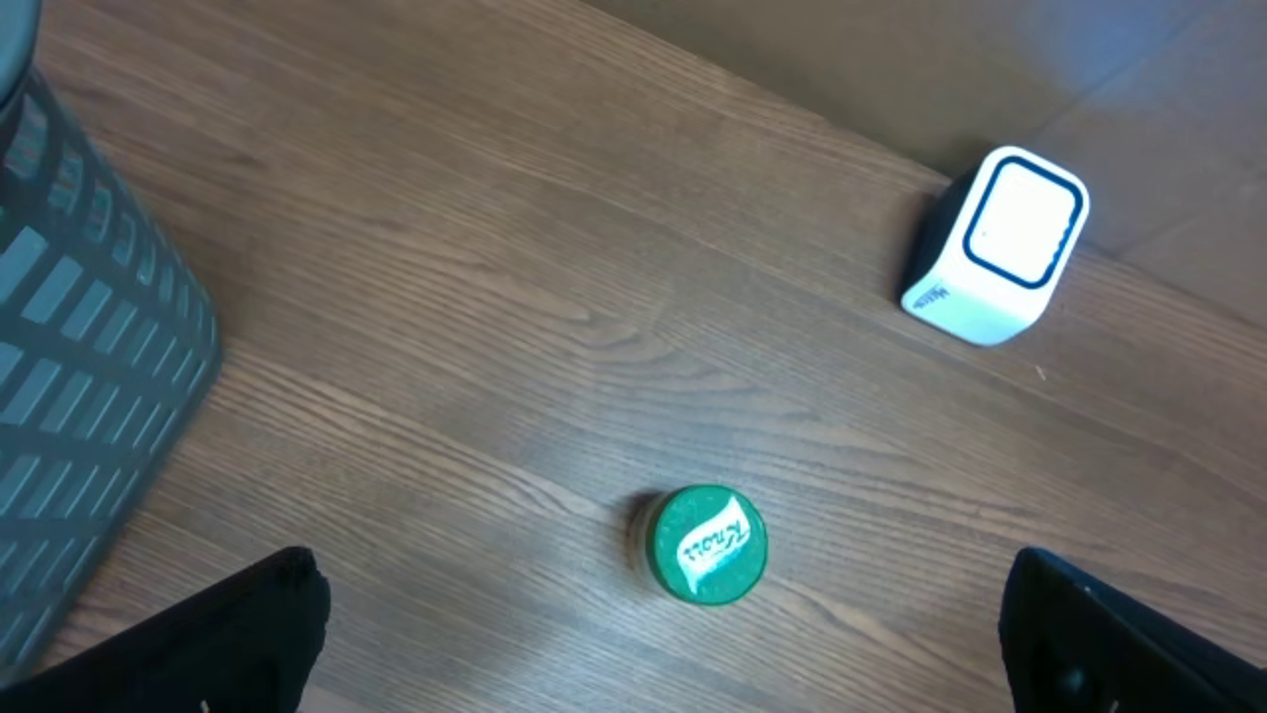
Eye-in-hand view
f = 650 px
Prompt: Teleop here, how wide is the green lid at pixel (705, 527) so I can set the jaws?
Response: Roughly 6.8 cm.

Prompt: Need to know the nearer one: the white barcode scanner or the grey ribbed bin.
Response: The grey ribbed bin is the nearer one.

Prompt: Give the depth of the green lid at pixel (705, 527) relative to the camera.
Response: Approximately 35.4 cm.

Prompt: How long would a straight line from the white barcode scanner at pixel (1004, 220) to the grey ribbed bin at pixel (107, 319) be?
Response: Just about 53.3 cm.

